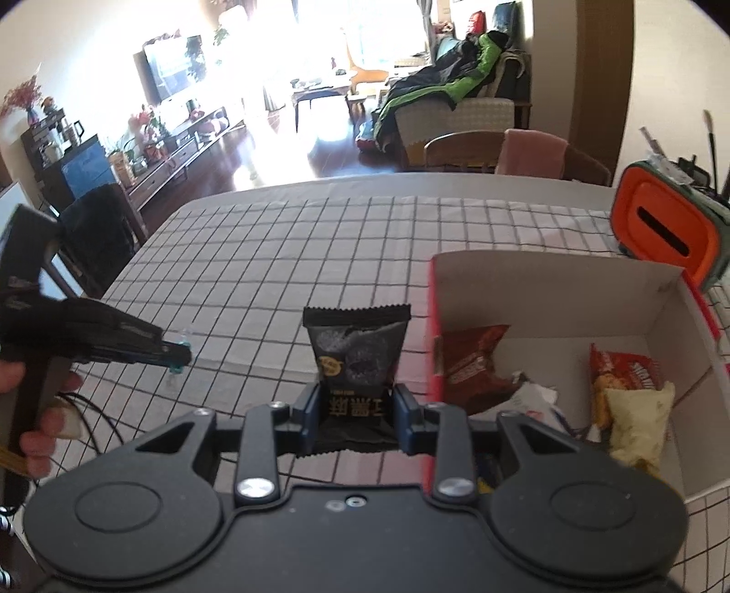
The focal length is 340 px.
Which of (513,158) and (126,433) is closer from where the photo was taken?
(126,433)

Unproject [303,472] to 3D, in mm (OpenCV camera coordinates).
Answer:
(-48, 141, 271)

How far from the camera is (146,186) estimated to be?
2264mm

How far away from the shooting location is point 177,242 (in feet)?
1.864

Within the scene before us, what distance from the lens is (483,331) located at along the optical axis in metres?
0.285

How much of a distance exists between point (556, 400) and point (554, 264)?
0.128 meters

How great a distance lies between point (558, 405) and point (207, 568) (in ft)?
1.059

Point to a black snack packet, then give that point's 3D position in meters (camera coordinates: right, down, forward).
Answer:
[356, 351], at (-0.001, 0.016, 0.129)

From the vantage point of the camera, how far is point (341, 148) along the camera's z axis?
2852 millimetres

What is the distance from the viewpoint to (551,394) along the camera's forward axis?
0.858 ft

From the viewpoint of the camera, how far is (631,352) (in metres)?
0.288

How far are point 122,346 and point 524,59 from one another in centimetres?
224.9

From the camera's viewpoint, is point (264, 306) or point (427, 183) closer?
point (264, 306)

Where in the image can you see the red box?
[657,292]

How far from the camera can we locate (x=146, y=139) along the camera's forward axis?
2468 mm

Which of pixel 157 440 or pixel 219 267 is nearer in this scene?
pixel 157 440

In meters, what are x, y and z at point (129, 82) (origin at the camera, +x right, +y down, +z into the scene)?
(-2.172, -2.165, 2.105)

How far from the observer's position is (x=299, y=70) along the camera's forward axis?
3.633 meters

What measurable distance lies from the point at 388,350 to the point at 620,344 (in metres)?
0.332
